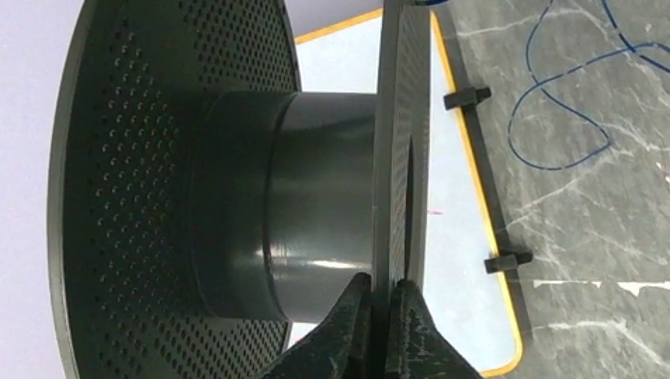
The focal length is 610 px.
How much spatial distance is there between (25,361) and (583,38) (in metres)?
0.56

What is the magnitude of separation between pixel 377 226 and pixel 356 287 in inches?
0.69

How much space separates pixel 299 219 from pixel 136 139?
4.7 cm

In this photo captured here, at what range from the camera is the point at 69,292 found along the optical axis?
129 mm

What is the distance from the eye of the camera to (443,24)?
578mm

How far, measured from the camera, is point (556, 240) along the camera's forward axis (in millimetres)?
482

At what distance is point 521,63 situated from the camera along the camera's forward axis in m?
0.48

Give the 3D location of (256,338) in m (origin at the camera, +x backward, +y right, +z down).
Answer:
(-0.203, -0.025, 0.049)

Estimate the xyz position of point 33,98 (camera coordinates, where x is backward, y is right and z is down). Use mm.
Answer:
(-614, -282, -84)

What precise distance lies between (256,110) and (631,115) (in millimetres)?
289

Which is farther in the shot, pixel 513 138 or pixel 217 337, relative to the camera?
pixel 513 138

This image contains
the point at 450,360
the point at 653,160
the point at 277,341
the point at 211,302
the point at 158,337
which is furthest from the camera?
the point at 653,160

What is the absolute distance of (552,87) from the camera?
44.6 cm

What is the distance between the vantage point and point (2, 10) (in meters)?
0.61

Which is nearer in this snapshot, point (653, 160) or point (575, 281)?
point (653, 160)

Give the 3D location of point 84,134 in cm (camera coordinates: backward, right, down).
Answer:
(-13.3, -5.1, -1.1)

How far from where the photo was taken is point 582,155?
0.43 m

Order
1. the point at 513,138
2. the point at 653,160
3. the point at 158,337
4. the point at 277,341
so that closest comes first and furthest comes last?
the point at 158,337 → the point at 277,341 → the point at 653,160 → the point at 513,138

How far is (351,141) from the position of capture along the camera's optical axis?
173mm

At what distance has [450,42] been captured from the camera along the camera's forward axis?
568mm

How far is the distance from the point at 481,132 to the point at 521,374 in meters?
0.24

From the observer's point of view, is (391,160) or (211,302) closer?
(391,160)

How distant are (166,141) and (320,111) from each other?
1.75 inches
